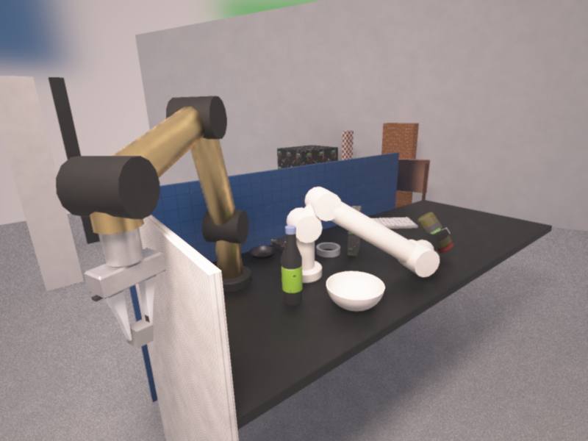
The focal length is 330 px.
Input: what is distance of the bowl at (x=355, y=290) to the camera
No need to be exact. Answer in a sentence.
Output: The distance between the lens and the bowl at (x=355, y=290) is 1.0 metres.
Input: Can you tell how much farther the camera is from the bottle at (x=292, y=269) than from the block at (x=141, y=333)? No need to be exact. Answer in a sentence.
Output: Taking the block at (x=141, y=333) as the reference, the bottle at (x=292, y=269) is farther away by 0.3 metres.
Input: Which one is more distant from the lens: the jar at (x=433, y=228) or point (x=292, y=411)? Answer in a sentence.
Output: Of the jar at (x=433, y=228) and point (x=292, y=411), the one sitting further away is point (x=292, y=411).
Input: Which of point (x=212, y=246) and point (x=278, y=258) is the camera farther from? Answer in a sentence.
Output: Of point (x=212, y=246) and point (x=278, y=258), the more remote from the camera is point (x=212, y=246).
